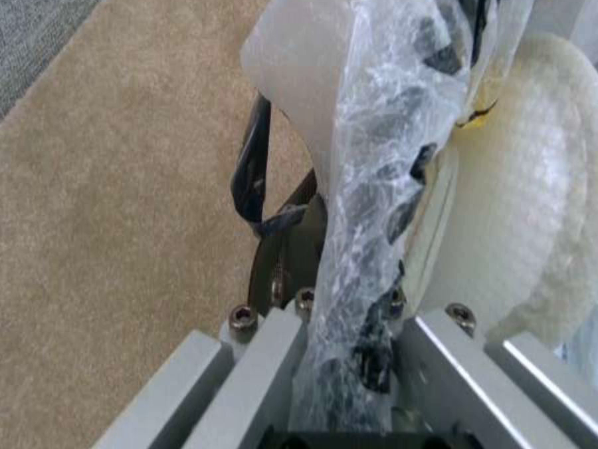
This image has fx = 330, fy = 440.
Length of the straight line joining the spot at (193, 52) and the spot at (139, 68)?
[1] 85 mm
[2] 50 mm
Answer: 1
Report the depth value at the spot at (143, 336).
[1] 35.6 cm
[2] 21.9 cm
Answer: 1
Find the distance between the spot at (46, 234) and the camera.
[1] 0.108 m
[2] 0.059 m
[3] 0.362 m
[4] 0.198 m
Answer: 3
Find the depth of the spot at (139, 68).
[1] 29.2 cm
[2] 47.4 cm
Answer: 2
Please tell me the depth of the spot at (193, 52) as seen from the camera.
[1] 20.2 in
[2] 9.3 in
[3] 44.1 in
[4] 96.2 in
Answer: 1
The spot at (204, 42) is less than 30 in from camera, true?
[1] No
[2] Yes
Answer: 2
